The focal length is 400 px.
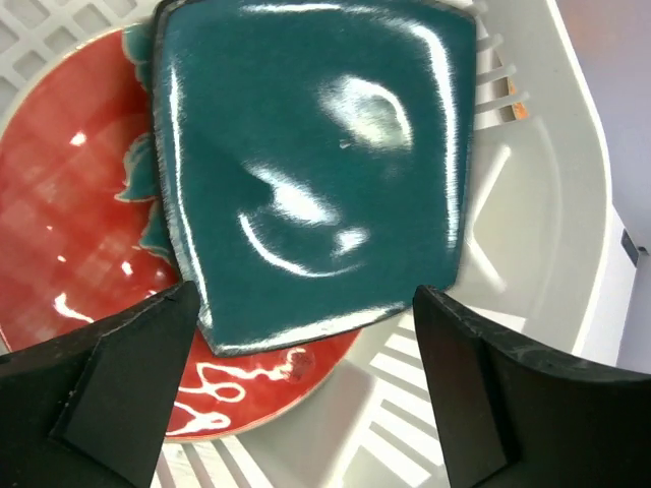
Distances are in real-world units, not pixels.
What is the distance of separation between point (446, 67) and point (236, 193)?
13.8cm

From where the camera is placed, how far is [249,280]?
21.3 centimetres

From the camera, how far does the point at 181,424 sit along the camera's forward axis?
8.11 inches

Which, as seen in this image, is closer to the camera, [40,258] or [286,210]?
[40,258]

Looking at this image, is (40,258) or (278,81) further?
(278,81)

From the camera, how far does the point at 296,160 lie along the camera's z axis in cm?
21.0

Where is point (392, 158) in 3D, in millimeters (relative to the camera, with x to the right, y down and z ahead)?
(44, -53, 234)

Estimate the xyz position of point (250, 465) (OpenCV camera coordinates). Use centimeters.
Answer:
(-3.7, 12.1, 22.0)

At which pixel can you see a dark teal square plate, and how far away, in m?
[316,164], 0.215 m

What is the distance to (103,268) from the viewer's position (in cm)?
19.0

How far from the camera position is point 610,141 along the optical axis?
647mm

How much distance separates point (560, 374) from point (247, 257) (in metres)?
0.17

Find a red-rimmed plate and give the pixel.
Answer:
(71,234)

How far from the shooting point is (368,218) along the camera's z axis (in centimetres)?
23.7

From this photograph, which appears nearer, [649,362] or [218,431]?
[218,431]

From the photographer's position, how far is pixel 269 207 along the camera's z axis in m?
0.21

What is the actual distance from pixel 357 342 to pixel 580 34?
1.664 feet

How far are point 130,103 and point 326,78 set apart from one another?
0.09 meters

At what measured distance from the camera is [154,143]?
0.597 ft
